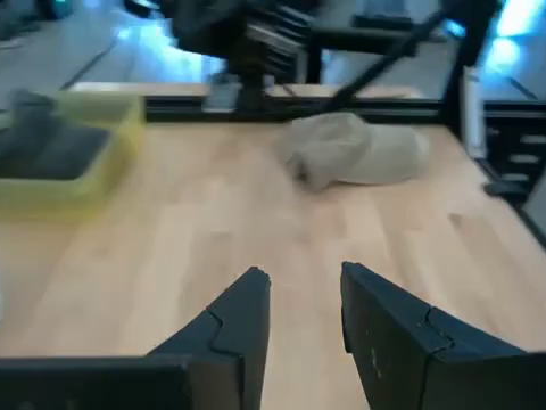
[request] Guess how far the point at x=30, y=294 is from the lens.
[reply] approximately 37.7 cm
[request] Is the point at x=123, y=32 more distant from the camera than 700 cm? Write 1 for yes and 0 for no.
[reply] 0
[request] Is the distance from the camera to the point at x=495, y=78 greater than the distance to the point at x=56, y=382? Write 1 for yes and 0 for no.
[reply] 1
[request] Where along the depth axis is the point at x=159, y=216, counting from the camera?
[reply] approximately 47.4 cm
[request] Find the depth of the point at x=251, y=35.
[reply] approximately 33.6 cm
